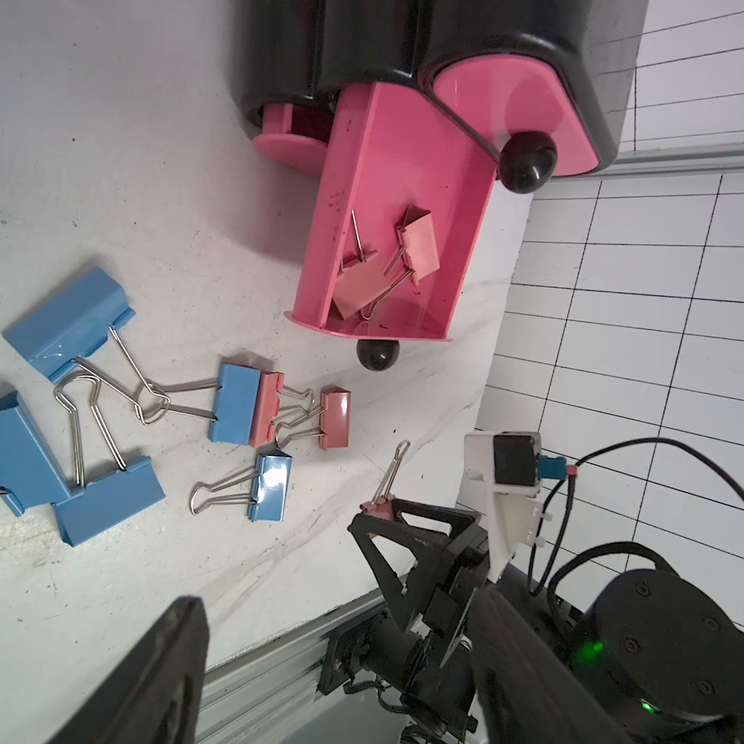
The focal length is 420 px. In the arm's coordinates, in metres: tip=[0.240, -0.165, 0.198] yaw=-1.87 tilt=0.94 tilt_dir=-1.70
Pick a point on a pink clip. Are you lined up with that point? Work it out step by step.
Pink clip: at (270, 389)
Going straight down, the gripper lands at: (31, 418)
Offset right in the image ≈ 0.150 m
Offset up in the image ≈ -0.032 m (as if seen from straight overhead; perspective puts the point's pixel above the landing spot)
Image right, in the arm's axes = (cos(yaw), sin(yaw)) = (cos(-1.87), sin(-1.87)) = (-0.295, -0.956)
Image up, in the arm's axes = (-sin(yaw), cos(yaw)) = (0.956, -0.295)
Move = offset right × image right + offset up × image up = 0.150 × (-0.295, -0.956) + (-0.032) × (0.956, -0.295) = (-0.075, -0.134) m
New position = tip + move = (0.240, -0.165) + (-0.075, -0.134) = (0.165, -0.299) m
Length of the move = √((-0.075)² + (-0.134)²) = 0.154 m
Lined up (within 0.02 m)? 0.154 ≥ 0.02, so no
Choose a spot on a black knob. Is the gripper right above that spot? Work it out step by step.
Black knob: at (531, 150)
Going straight down, the gripper lands at: (31, 418)
Offset right in the image ≈ 0.207 m
Offset up in the image ≈ 0.111 m
Image right, in the arm's axes = (cos(yaw), sin(yaw)) = (cos(-1.87), sin(-1.87)) = (-0.295, -0.956)
Image up, in the arm's axes = (-sin(yaw), cos(yaw)) = (0.956, -0.295)
Move = offset right × image right + offset up × image up = 0.207 × (-0.295, -0.956) + 0.111 × (0.956, -0.295) = (0.045, -0.231) m
New position = tip + move = (0.240, -0.165) + (0.045, -0.231) = (0.285, -0.396) m
Length of the move = √(0.045² + (-0.231)²) = 0.235 m
Lined up (within 0.02 m)? 0.235 ≥ 0.02, so no
